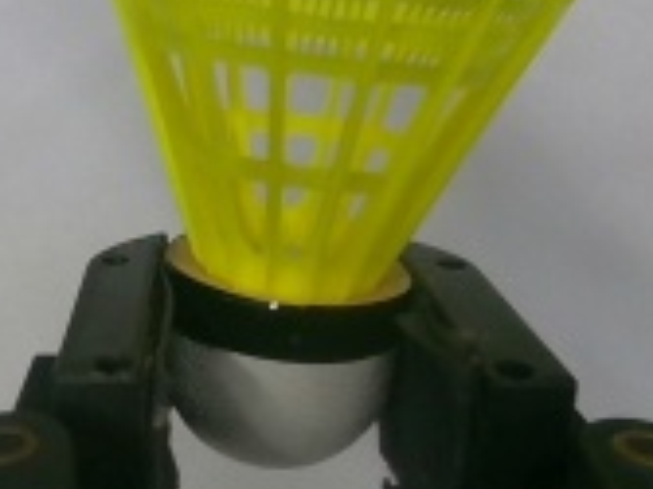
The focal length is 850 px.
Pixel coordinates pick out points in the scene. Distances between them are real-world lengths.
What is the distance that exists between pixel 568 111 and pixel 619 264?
4.6 centimetres

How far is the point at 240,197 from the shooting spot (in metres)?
0.073

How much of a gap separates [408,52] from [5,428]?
0.041 meters

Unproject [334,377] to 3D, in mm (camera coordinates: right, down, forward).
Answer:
(0, 13, 82)

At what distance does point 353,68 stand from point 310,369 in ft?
0.098

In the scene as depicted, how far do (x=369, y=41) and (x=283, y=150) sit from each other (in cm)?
1.2

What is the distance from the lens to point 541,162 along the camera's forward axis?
255 mm

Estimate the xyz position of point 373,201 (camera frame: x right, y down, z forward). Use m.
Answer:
(0.004, -0.004, 0.072)

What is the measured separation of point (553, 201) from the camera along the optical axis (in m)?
0.254

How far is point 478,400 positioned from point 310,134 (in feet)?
0.081

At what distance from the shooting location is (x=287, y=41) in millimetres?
63

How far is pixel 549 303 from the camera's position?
0.251 meters

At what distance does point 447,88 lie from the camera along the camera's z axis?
0.066 metres

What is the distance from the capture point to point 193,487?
0.747ft

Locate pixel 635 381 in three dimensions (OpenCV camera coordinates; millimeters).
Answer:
(84, 38, 252)

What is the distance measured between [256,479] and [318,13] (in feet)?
0.617

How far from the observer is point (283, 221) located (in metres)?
0.074

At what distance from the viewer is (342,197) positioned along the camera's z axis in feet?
0.234
